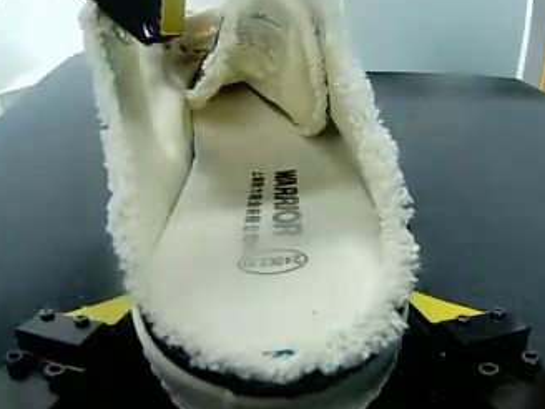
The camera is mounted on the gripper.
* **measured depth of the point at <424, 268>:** 5.2 inches.
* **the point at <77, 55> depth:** 21.6 inches.
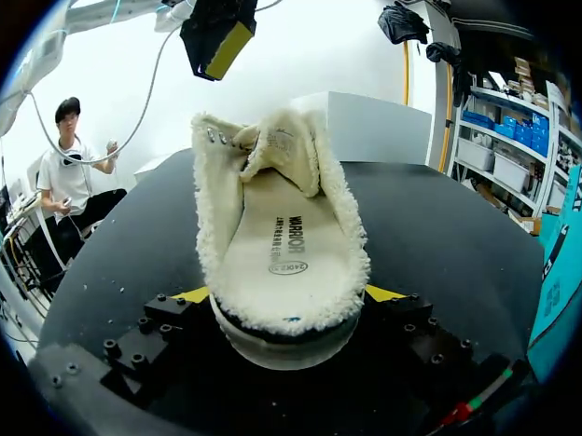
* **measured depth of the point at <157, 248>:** 5.8 inches.
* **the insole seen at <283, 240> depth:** 4.5 inches.
